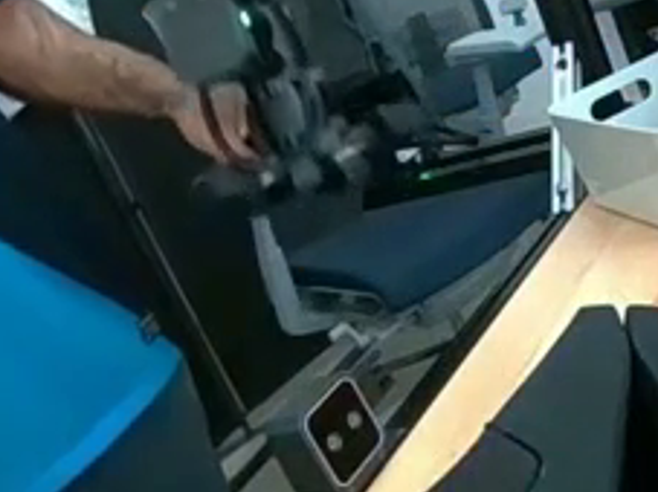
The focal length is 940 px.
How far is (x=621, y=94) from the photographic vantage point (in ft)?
2.356

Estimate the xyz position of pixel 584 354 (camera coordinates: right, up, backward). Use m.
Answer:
(0.025, -0.011, -0.089)

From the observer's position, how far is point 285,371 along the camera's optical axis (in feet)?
8.891

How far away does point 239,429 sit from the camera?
2.682 m

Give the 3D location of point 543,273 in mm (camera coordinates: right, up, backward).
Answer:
(147, -19, -635)

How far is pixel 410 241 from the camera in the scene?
1.823 meters

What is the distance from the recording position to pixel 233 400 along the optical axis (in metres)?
2.649

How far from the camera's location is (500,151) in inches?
35.62

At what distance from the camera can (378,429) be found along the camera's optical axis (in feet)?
1.743

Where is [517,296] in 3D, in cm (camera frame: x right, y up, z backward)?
(12.6, -3.4, -62.1)

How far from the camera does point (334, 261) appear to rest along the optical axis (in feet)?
6.201

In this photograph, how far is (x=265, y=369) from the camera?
2.685m

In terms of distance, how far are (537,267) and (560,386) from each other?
1.913 feet
